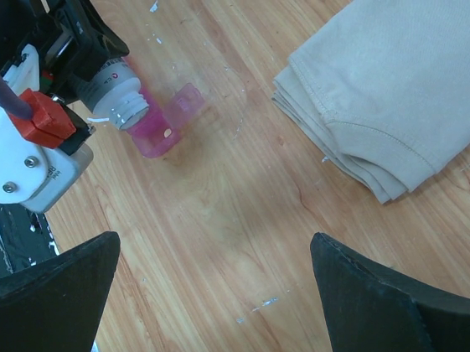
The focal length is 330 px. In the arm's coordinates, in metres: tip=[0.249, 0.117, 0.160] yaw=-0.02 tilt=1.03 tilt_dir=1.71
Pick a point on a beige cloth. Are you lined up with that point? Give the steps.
Beige cloth: at (391, 88)
Spot straight below the gripper: (263, 243)
Error right in the image ≈ 0.107 m
Error up in the image ≈ 0.119 m
Image right, in the arm's axes = (cos(yaw), sin(yaw)) = (cos(-0.02), sin(-0.02)) = (1.000, -0.020)
Image up, in the arm's axes = (-sin(yaw), cos(yaw)) = (0.020, 1.000)
Move = error right · image right + error up · image up = 0.107 · (1.000, -0.020) + 0.119 · (0.020, 1.000) = (0.109, 0.117) m
New position = tip + move = (0.249, 0.117) + (0.109, 0.117) = (0.358, 0.234) m
Length of the move = √(0.109² + 0.117²) = 0.160 m
Lined up (within 0.02 m)? 0.160 ≥ 0.02, so no
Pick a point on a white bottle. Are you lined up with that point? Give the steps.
White bottle: at (111, 95)
Spot straight below the gripper: (263, 243)
Error right in the image ≈ -0.112 m
Error up in the image ≈ 0.122 m
Image right, in the arm's axes = (cos(yaw), sin(yaw)) = (cos(-0.02), sin(-0.02)) = (1.000, -0.020)
Image up, in the arm's axes = (-sin(yaw), cos(yaw)) = (0.020, 1.000)
Move = error right · image right + error up · image up = -0.112 · (1.000, -0.020) + 0.122 · (0.020, 1.000) = (-0.110, 0.124) m
New position = tip + move = (0.249, 0.117) + (-0.110, 0.124) = (0.139, 0.241) m
Length of the move = √((-0.110)² + 0.124²) = 0.166 m
Lined up (within 0.02 m)? 0.166 ≥ 0.02, so no
